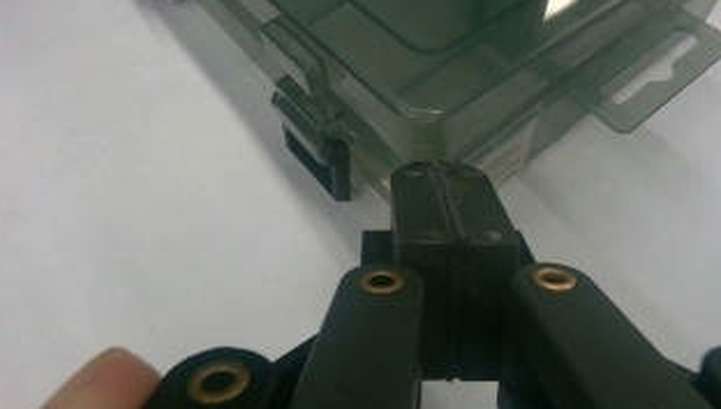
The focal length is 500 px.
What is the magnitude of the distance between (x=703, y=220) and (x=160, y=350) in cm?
15.0

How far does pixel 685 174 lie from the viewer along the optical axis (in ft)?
0.452

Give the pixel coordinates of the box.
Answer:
(454, 31)

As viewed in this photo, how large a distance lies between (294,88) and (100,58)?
0.104 meters

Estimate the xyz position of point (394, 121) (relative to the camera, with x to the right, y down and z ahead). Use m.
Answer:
(0.007, -0.017, 0.104)

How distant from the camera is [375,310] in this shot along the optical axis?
2.61 inches

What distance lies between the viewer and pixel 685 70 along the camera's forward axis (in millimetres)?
115

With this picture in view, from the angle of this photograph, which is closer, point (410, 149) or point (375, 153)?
point (410, 149)

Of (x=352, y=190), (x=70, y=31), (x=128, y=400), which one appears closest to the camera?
(x=128, y=400)

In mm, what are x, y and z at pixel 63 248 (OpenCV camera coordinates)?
(-87, 13, 154)

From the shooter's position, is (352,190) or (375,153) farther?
(352,190)

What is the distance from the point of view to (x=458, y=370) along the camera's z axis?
0.269 ft

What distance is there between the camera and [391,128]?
0.098 m

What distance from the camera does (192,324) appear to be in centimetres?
13.6

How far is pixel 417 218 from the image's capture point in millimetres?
83

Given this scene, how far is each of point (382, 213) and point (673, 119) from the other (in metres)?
0.094

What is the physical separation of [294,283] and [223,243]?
2.5cm

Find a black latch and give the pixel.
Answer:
(315, 146)

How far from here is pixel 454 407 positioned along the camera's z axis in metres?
0.116
